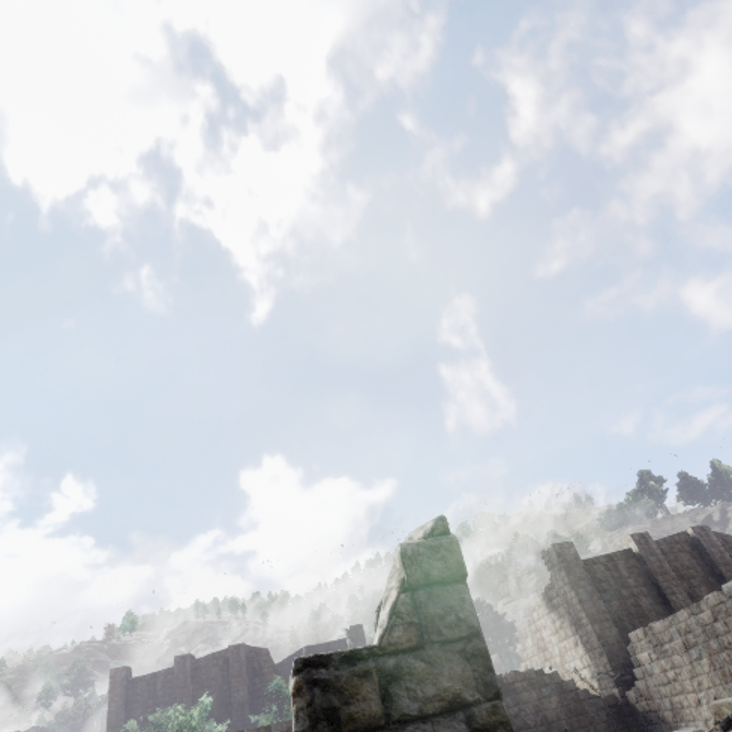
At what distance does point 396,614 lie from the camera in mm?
3140

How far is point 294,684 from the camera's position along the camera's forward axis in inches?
109

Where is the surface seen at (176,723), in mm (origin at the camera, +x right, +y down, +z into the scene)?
(-11787, 22594, 28625)

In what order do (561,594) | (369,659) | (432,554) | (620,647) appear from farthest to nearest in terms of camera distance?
(561,594), (620,647), (432,554), (369,659)

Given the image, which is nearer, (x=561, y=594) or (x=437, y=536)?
(x=437, y=536)

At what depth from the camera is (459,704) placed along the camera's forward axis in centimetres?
284

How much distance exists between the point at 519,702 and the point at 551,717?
137 centimetres

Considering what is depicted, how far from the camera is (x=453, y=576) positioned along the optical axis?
338 centimetres

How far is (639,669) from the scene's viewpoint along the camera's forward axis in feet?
64.6

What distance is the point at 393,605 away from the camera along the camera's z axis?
3.18 meters

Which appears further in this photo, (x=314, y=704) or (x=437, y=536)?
(x=437, y=536)

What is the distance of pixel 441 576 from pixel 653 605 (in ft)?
90.5

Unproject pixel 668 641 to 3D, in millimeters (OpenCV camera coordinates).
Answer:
(11751, 10958, 18281)

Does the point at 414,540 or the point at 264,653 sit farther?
the point at 264,653

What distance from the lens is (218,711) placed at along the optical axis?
117 feet

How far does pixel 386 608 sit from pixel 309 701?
2.45ft

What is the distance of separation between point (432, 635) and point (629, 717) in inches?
955

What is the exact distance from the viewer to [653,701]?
19105mm

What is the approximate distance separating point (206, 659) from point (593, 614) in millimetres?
30688

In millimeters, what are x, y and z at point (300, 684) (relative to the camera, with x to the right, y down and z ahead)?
(-388, 1930, 2756)

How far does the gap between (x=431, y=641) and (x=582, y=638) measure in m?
25.5

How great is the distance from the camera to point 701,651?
1696 centimetres

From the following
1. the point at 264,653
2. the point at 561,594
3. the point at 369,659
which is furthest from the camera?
the point at 264,653
